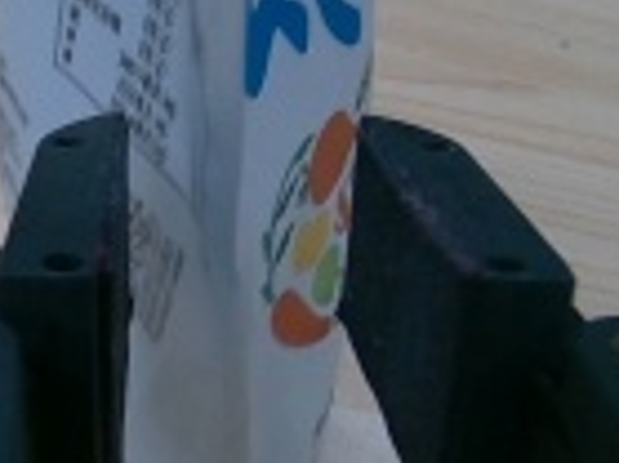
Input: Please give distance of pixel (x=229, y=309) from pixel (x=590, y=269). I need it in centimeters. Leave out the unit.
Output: 13.8
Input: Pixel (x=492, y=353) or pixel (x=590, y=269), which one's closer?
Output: pixel (x=492, y=353)
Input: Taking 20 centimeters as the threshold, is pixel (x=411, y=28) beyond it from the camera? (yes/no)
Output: Yes
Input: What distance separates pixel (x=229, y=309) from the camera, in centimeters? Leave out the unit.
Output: 10.1
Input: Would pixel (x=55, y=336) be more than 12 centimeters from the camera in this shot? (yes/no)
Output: No
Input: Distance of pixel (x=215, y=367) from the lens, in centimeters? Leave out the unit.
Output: 10.5
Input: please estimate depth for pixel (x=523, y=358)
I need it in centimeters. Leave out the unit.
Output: 7.9
